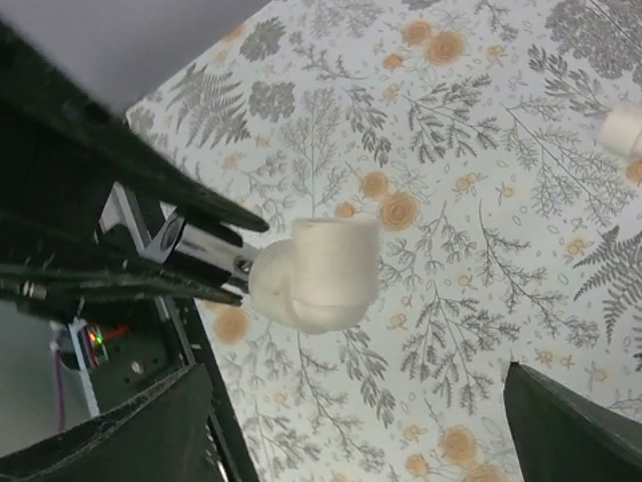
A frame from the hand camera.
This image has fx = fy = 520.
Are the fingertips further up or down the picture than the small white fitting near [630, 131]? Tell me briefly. In the picture, the fingertips appear further down.
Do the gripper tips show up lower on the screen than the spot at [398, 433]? No.
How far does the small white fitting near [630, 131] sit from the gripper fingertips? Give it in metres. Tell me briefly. About 0.374 m.
